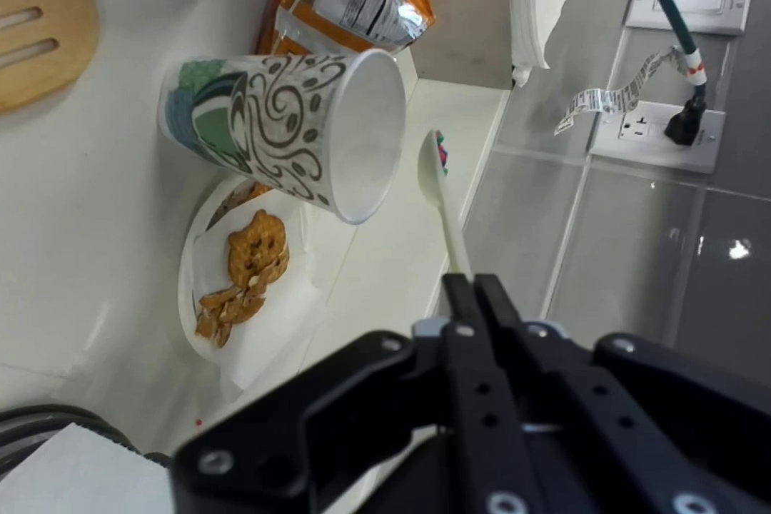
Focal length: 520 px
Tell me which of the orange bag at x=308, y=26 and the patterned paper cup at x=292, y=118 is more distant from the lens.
The orange bag.
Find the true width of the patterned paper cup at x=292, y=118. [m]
0.066 m.
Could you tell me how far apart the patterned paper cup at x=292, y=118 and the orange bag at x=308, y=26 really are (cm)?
11.9 cm.
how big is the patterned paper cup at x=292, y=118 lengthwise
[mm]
122 mm.
